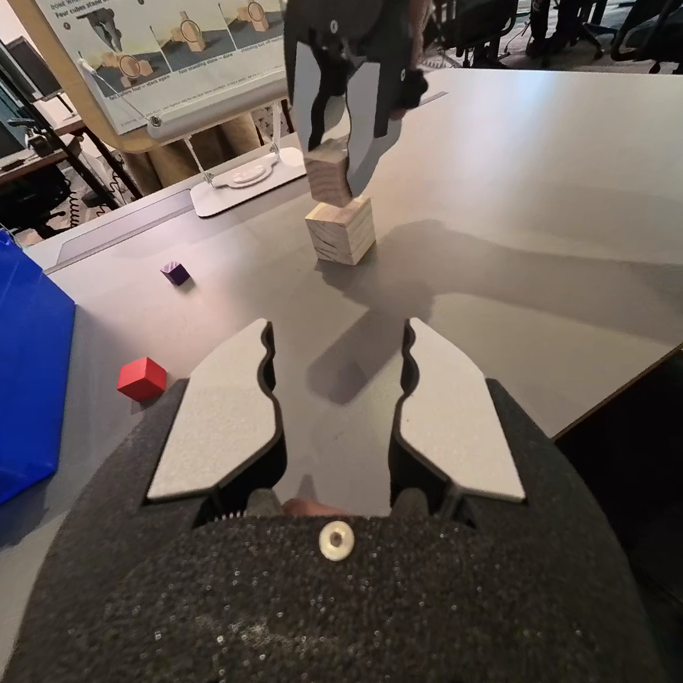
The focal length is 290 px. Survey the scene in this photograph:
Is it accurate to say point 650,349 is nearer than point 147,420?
No

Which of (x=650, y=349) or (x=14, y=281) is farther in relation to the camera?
(x=14, y=281)

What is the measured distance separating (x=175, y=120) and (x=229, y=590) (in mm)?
486

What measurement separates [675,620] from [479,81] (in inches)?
32.50

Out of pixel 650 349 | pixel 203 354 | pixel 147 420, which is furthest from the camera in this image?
pixel 203 354

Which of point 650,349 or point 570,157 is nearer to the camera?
point 650,349

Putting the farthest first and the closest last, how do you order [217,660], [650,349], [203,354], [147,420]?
1. [203,354]
2. [650,349]
3. [147,420]
4. [217,660]

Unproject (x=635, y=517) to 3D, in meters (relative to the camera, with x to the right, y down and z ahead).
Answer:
(0.227, 0.136, 0.221)

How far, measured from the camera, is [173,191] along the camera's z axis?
1.950 feet

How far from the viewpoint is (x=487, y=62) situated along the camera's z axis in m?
2.587

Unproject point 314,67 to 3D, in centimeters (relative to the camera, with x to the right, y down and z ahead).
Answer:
(-2.0, -20.2, 21.1)

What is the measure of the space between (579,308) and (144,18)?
1.827ft

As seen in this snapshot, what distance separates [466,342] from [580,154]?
32.2 centimetres

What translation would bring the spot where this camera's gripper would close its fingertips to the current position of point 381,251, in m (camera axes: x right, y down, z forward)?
(0.045, -0.089, 0.172)

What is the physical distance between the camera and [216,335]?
289 millimetres

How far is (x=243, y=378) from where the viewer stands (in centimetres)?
9.0

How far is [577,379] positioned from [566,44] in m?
4.415

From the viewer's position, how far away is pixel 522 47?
3088 mm

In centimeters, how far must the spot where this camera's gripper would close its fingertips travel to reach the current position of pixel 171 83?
43.6

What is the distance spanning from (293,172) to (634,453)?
1.883 feet

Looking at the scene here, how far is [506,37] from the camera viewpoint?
133.79 inches

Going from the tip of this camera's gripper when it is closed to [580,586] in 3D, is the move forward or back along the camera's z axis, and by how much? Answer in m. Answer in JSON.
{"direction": "back", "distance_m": 0.096}

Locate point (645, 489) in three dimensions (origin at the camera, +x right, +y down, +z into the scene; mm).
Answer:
(241, 117, 227)

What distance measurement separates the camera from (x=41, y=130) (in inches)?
70.97

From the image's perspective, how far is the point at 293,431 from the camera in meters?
0.207

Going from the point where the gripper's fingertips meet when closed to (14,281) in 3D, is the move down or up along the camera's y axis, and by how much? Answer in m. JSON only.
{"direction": "up", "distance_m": 0.051}

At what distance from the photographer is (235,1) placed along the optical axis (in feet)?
1.169
